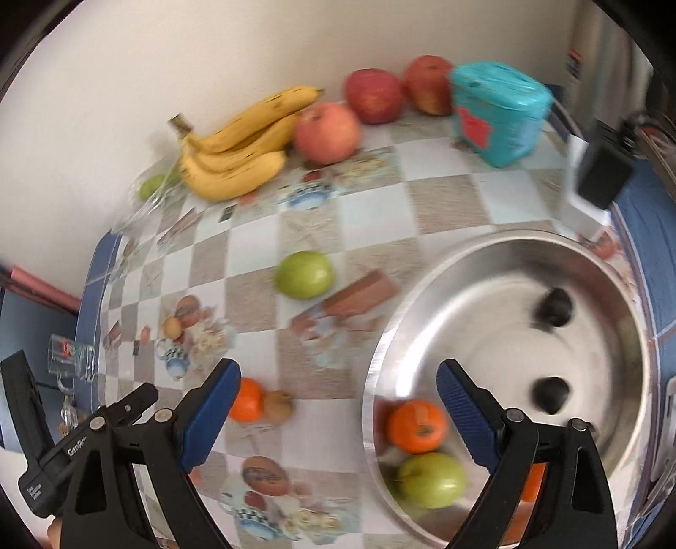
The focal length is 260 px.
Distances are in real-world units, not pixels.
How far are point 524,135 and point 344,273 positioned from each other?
8.35 inches

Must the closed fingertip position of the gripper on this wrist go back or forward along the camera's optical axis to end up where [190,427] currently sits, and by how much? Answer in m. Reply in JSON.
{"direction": "back", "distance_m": 0.067}

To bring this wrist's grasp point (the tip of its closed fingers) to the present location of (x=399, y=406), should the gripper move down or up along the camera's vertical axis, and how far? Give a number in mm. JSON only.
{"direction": "down", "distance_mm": 42}

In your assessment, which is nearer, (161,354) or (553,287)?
(553,287)

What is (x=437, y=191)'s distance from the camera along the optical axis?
0.687 ft

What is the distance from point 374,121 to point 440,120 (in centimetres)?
7.8

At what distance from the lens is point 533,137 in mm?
161

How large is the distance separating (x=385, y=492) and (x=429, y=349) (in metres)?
0.104

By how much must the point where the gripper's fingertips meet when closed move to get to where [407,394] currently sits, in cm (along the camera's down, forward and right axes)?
(3.6, 3.7, 4.8)

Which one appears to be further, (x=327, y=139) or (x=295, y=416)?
(x=327, y=139)

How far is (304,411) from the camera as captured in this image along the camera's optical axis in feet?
0.624

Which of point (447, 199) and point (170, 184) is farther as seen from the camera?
point (170, 184)

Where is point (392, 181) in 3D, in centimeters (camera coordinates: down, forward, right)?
(-10.4, 22.8, 5.3)

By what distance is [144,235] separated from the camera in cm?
38.2

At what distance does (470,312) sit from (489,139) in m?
0.157

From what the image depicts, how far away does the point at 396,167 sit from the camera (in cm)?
23.2

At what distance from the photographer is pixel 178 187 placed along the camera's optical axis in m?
0.334

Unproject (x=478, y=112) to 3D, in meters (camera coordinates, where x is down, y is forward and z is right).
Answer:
(-0.153, 0.159, 0.122)

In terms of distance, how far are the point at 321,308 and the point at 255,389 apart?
8.6cm

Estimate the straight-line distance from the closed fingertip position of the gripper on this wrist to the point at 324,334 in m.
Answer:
0.077

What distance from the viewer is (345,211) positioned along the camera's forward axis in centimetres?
23.4

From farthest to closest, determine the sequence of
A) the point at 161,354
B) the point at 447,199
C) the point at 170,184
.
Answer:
the point at 170,184, the point at 161,354, the point at 447,199

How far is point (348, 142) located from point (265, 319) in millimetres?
190

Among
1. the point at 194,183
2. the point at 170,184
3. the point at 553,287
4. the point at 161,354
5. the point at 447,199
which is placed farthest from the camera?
the point at 170,184

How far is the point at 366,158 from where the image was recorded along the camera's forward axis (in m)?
0.249

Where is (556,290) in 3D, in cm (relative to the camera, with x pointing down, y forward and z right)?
(0.0, 13.6, 15.7)

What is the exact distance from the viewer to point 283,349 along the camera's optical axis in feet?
0.700
